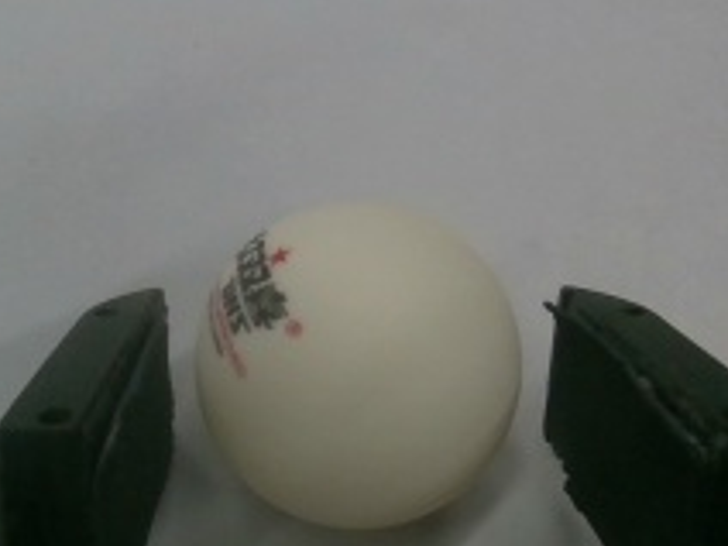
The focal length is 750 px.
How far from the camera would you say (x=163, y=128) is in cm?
13.6

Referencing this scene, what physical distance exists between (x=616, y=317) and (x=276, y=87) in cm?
8.5

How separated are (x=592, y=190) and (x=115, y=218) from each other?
89mm

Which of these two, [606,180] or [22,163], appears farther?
[606,180]

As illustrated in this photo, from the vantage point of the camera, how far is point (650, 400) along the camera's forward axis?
0.08 meters

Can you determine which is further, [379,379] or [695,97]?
[695,97]

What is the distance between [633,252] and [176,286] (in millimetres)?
83

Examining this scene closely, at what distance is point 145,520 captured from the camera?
0.08 m

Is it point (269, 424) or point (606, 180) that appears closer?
point (269, 424)

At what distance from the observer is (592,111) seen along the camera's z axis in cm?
16.1

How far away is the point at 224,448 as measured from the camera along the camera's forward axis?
0.08 m

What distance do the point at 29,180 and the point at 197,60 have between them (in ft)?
0.14

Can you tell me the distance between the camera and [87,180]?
0.13m

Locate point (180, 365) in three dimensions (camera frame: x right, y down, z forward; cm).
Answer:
(-2.8, 1.4, 10.9)

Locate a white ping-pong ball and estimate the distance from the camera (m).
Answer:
(358,362), 0.077 m

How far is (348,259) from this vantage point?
0.08m

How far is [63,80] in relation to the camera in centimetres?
13.7

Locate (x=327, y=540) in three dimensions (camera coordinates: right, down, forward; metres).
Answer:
(-0.005, 0.037, 0.101)
